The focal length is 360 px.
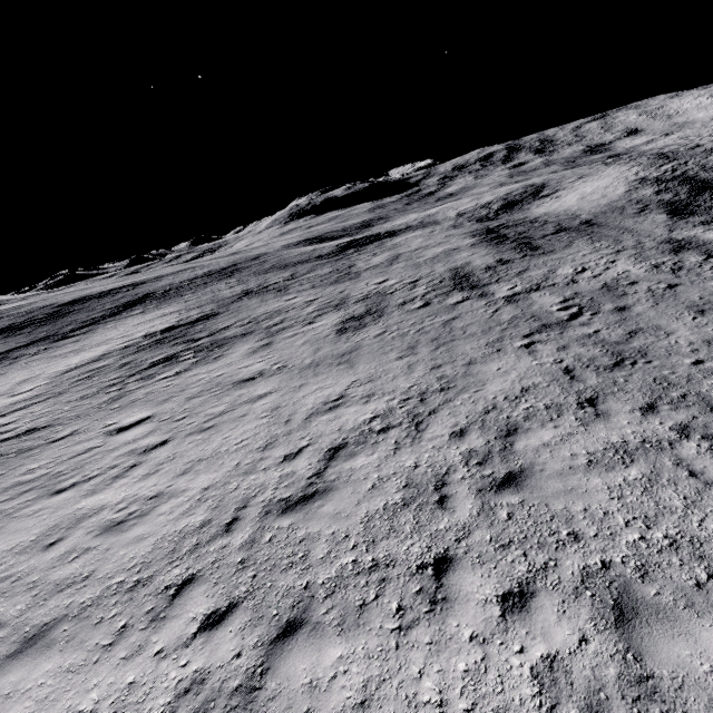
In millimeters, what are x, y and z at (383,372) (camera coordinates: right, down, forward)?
(994, 588, 12984)

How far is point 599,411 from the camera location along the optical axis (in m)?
8.13

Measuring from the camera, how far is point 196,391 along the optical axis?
15.6m

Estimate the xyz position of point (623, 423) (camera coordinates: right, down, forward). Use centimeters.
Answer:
(567, 143, 757)

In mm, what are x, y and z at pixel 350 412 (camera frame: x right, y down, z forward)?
(-182, 1669, 10578)

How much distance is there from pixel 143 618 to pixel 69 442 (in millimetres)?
10741

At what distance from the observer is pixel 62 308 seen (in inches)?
2035

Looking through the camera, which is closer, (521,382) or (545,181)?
(521,382)

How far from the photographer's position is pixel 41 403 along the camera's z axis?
19.2 m

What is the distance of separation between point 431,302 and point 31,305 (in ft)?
226

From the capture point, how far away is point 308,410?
1134 centimetres

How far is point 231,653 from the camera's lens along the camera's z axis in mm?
4578

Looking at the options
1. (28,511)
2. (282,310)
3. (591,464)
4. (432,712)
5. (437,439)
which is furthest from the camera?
(282,310)

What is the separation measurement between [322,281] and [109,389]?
19756 millimetres

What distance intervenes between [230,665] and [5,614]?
4652 mm

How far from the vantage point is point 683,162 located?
40906mm

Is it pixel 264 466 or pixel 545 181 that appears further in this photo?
pixel 545 181

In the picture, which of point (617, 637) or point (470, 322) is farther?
point (470, 322)

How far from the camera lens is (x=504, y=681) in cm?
373

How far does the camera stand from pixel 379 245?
46.2 m

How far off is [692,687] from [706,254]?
2135 cm

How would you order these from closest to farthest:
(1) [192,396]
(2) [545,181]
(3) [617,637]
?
(3) [617,637] → (1) [192,396] → (2) [545,181]

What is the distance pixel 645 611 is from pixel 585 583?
604 mm
